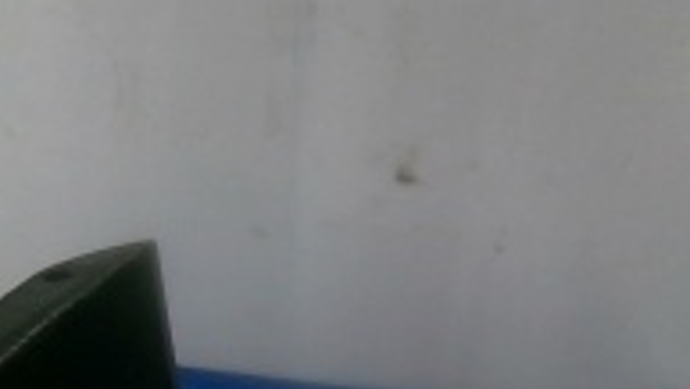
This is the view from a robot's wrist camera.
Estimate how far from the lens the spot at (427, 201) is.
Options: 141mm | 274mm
274mm
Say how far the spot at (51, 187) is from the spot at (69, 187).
7mm
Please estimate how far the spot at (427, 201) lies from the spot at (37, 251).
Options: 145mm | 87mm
145mm
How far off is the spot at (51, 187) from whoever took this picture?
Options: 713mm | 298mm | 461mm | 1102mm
298mm
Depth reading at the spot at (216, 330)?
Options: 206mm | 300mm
300mm
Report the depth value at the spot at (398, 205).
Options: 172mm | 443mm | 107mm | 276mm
276mm
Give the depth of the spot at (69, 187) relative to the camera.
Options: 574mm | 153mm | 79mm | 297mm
297mm
